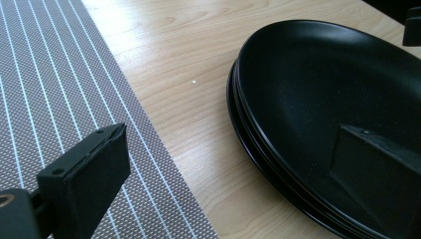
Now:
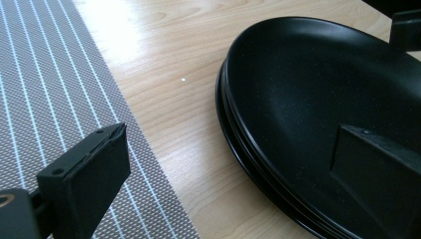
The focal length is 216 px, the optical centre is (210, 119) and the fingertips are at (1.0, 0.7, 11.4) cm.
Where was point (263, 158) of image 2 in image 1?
[276, 155]
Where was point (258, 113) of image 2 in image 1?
[269, 112]
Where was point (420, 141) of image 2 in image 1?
out of view
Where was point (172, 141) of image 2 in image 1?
[185, 141]
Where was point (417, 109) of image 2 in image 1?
out of view
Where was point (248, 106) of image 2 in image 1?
[259, 106]
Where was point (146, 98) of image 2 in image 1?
[159, 99]
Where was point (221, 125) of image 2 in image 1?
[234, 125]
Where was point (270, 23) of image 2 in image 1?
[278, 26]
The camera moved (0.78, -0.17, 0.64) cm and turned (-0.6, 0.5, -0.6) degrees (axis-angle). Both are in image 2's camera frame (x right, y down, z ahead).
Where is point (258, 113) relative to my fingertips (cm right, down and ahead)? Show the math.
In image 1: (269, 112)
Lens distortion: small
Without the rotation = (269, 112) rotated by (0.6, -0.5, 0.6) degrees = (267, 110)
Disparity in x = 267 - 258 = 9 px, too small to triangulate
Depth: about 15.9 cm
Right of the camera = (x - centre x) * depth / focal length = (258 - 210) * 15.9 / 216 = 3.5 cm
Down from the camera = (y - centre y) * depth / focal length = (113 - 119) * 15.9 / 216 = -0.4 cm
Offset = (right, down, depth) - fingertips = (3.5, -0.4, 15.9) - (1.0, 0.7, 11.4) = (2.5, -1.1, 4.5) cm
If I closed now, would that point be between the fingertips? no
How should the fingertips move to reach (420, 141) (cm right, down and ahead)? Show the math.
In image 1: out of view, so can't triangulate
Depth: about 18.6 cm
Right of the camera = (x - centre x) * depth / focal length = (420 - 210) * 18.6 / 216 = 18.1 cm
Down from the camera = (y - centre y) * depth / focal length = (141 - 119) * 18.6 / 216 = 1.9 cm
Offset = (right, down, depth) - fingertips = (18.1, 1.9, 18.6) - (1.0, 0.7, 11.4) = (17.1, 1.2, 7.2) cm
If I closed now, would that point be between the fingertips? no
